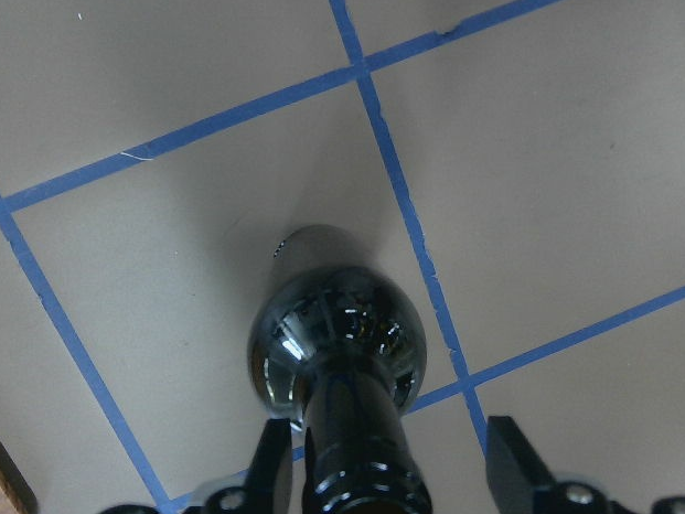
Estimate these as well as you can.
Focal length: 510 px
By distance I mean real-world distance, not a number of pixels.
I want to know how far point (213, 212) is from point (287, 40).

11.7 centimeters

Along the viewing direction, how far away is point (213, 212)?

33.5 centimeters

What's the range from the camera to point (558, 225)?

36.7 centimeters

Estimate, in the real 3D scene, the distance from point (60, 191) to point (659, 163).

40.7 centimeters

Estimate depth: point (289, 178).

33.6 centimeters

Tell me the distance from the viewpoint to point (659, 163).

36.6 centimeters

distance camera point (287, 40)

31.8 centimeters

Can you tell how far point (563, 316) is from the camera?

38.3 centimeters

